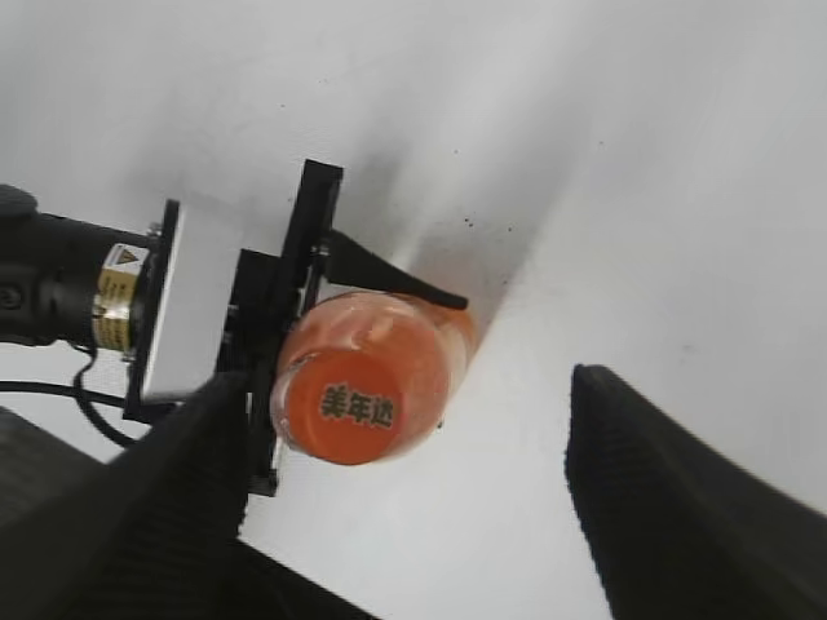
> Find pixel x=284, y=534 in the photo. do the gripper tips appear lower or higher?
higher
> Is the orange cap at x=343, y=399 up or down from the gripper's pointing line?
down
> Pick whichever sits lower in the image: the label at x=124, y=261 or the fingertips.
the fingertips
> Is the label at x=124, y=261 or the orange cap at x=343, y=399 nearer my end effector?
the orange cap
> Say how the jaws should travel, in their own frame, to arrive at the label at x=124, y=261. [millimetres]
left by 120 millimeters, down by 31 millimeters and forward by 159 millimeters
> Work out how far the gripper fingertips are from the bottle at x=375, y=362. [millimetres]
46 millimeters
